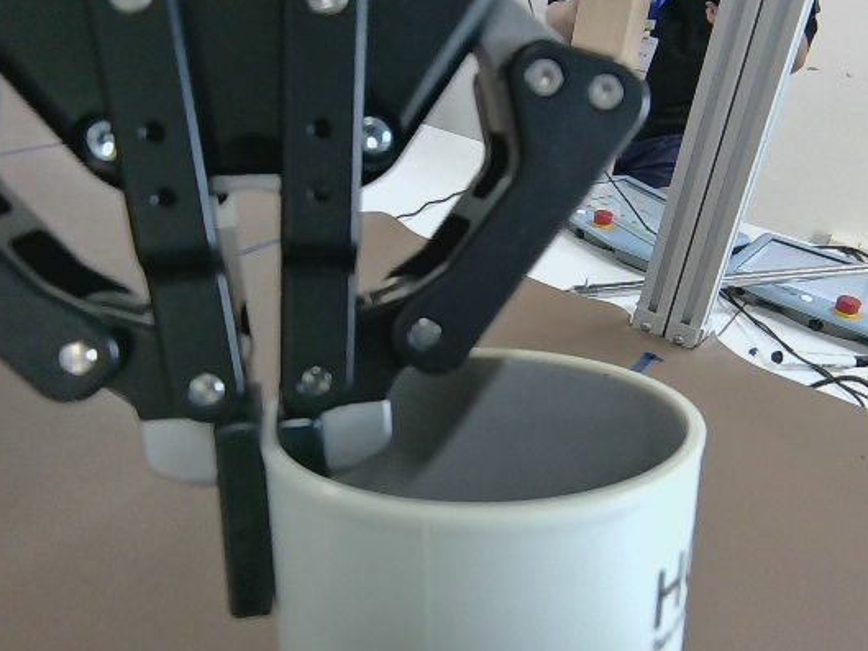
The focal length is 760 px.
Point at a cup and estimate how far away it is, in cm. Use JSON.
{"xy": [494, 569], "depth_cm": 9.6}
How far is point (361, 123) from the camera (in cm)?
10.9
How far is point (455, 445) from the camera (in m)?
0.161
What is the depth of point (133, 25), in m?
0.098
